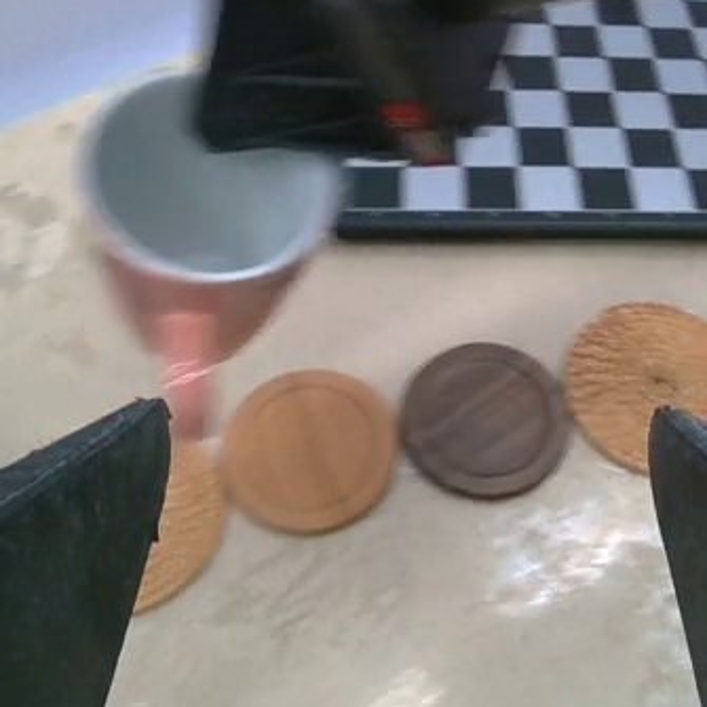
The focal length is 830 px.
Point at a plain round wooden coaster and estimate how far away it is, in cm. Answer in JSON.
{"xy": [309, 444], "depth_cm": 42.0}
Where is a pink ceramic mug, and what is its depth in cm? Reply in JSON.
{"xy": [207, 237], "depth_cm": 26.0}
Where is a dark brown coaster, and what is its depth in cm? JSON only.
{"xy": [484, 408], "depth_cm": 43.6}
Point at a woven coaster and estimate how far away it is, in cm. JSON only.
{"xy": [642, 355], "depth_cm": 46.1}
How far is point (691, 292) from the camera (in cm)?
49.4
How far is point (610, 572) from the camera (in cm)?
39.5
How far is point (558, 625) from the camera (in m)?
0.380
